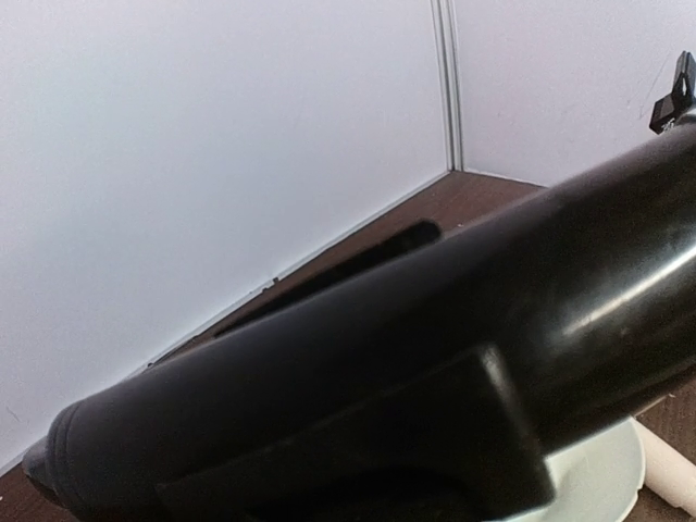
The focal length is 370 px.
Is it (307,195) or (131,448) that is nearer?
(131,448)

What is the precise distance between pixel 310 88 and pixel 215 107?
14.5cm

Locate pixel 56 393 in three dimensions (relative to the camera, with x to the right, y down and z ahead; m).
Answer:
(-0.338, 0.136, 0.299)

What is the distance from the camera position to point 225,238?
16.86 inches

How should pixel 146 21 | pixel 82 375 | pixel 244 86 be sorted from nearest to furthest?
pixel 146 21
pixel 82 375
pixel 244 86

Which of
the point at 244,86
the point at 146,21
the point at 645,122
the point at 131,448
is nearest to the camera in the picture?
the point at 131,448

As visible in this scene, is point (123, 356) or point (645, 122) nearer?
point (123, 356)

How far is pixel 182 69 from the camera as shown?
0.33 m

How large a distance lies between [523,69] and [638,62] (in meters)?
0.22

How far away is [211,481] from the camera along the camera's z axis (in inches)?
1.53

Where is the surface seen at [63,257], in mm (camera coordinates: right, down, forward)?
(-298, -15, 289)

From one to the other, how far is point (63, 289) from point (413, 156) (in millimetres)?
598

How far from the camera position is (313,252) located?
20.61 inches

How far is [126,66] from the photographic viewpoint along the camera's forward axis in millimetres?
285

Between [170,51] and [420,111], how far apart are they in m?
0.47

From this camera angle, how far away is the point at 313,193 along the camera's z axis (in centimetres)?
51.1

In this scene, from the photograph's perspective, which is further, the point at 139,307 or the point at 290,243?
the point at 290,243

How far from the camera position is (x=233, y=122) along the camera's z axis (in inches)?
15.54

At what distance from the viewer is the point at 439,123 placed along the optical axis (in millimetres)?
698

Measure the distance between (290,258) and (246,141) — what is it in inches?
6.87

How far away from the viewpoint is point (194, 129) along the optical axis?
363 millimetres

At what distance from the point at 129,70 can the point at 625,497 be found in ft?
1.72

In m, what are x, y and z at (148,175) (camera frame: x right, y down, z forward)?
(-0.223, -0.103, 0.339)
